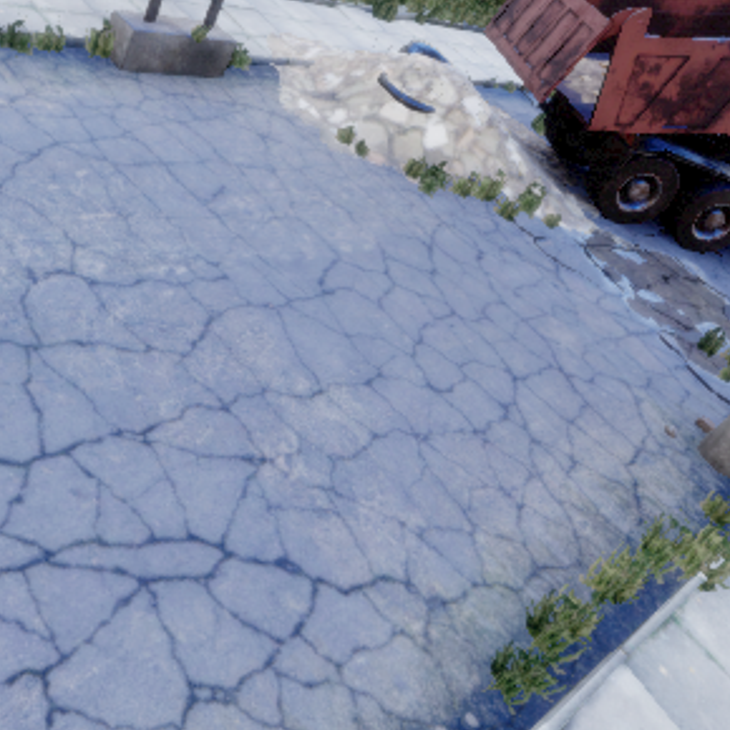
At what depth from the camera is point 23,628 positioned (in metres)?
4.36

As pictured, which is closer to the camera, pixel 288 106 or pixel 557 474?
pixel 557 474

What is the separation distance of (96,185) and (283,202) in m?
2.35

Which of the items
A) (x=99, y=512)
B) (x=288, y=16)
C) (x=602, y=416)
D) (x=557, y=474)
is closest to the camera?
(x=99, y=512)

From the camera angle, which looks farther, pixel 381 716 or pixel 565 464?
pixel 565 464

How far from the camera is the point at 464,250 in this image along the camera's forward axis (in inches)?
418

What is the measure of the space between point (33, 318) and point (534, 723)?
4.48 meters

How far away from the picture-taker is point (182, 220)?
314 inches

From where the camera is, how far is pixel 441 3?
64.1 ft

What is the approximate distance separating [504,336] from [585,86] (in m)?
6.27

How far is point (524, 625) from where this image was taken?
6.35 metres

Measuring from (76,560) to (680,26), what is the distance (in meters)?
14.4

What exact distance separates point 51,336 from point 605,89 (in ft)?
30.7

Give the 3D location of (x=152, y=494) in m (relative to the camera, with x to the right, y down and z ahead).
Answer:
(-1.46, 0.86, 5.42)

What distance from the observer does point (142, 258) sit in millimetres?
7195

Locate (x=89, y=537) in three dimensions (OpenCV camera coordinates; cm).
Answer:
(-173, 105, 495)

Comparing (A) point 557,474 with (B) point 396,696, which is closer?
(B) point 396,696

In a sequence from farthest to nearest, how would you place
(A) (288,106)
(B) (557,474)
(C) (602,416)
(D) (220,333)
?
(A) (288,106) → (C) (602,416) → (B) (557,474) → (D) (220,333)

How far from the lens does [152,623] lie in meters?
4.79

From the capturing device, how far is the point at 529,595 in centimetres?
661

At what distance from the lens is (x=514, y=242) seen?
11.6m

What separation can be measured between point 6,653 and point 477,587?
3429 millimetres

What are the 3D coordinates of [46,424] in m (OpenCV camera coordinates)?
(-2.21, 0.40, 5.35)
